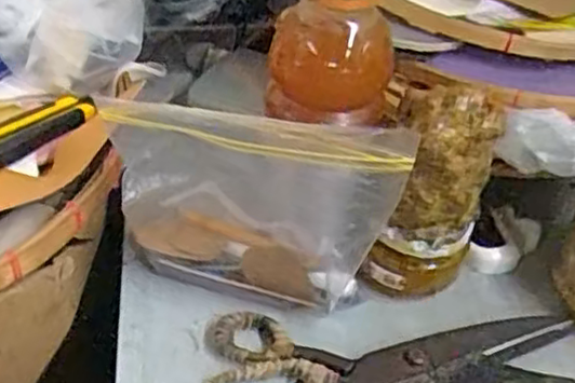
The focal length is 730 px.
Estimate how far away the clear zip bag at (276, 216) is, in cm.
44.4
